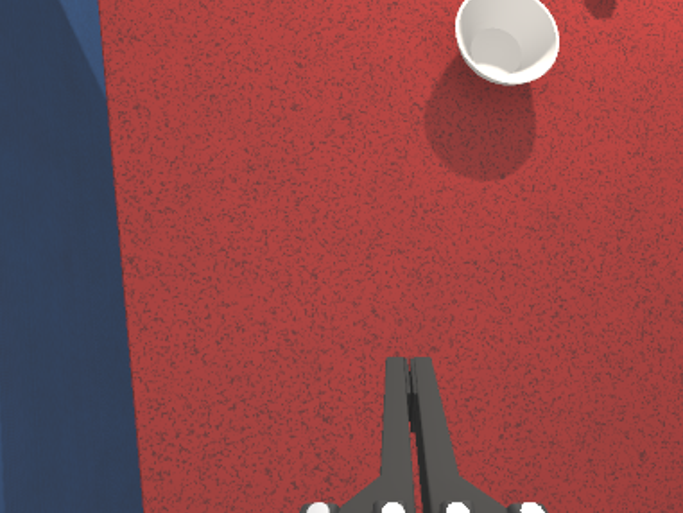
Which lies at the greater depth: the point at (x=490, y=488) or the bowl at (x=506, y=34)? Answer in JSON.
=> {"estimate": "bowl at (x=506, y=34)"}
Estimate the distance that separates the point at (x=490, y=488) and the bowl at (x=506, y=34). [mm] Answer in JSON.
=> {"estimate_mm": 433}
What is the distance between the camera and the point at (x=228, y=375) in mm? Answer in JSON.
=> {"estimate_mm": 363}
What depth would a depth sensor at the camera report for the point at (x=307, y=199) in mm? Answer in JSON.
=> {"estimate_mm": 391}
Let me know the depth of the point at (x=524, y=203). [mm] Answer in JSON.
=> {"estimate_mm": 398}
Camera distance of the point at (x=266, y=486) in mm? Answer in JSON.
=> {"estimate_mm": 349}
